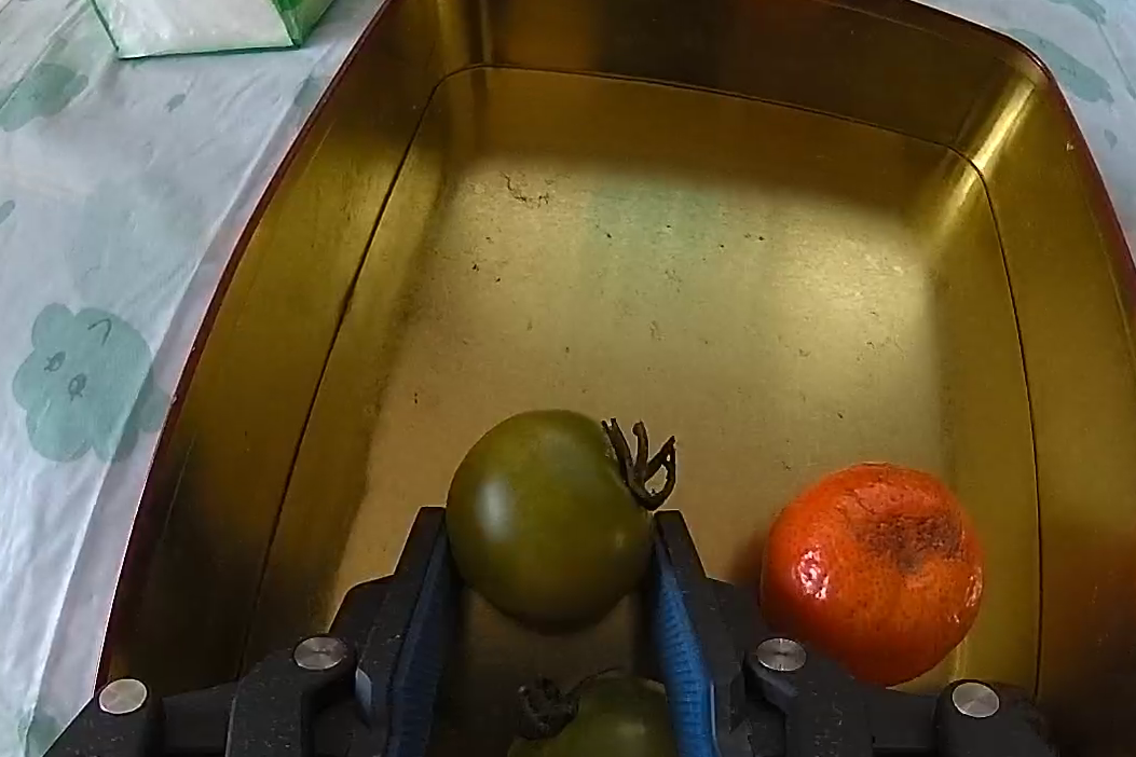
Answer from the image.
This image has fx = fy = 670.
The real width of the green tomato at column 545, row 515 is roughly thirty-five millimetres.
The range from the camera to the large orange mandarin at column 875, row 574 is ninety-four millimetres.
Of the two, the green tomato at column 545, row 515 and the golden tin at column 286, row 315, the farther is the golden tin.
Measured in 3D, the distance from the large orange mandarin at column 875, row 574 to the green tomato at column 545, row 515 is fifty-five millimetres.
